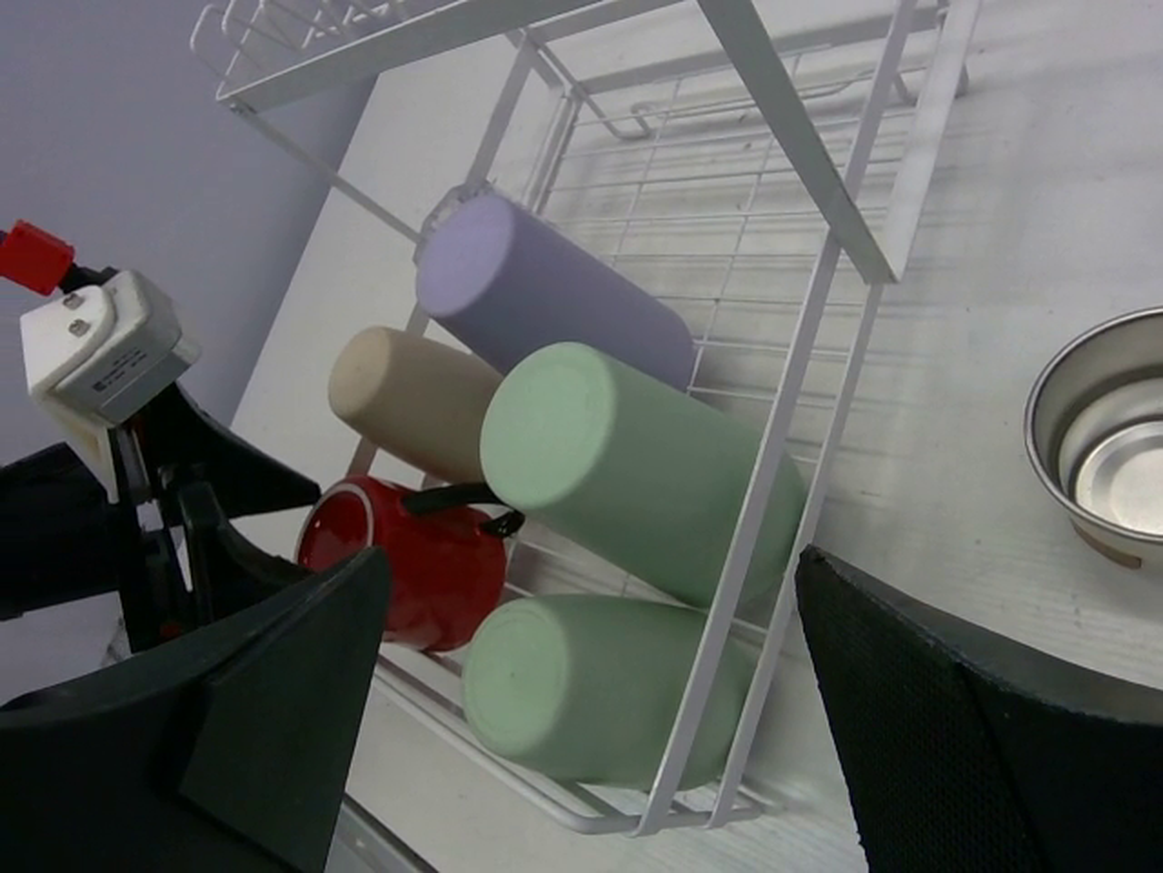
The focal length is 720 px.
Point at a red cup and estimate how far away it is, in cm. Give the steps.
Pixel: (442, 544)
Edge pixels: (305, 525), (502, 582)
Size in the image = √((502 − 305)² + (582 − 525)²) = 205 px
Physical size ≈ 11.0 cm
Depth = focal length × physical size ÷ size in the image = 720 × 11.0 ÷ 205 = 38.6 cm
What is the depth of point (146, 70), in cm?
71.5
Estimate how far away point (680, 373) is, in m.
0.367
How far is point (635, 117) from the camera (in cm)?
51.6
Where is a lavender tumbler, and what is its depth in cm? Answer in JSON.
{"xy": [502, 280], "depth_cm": 28.7}
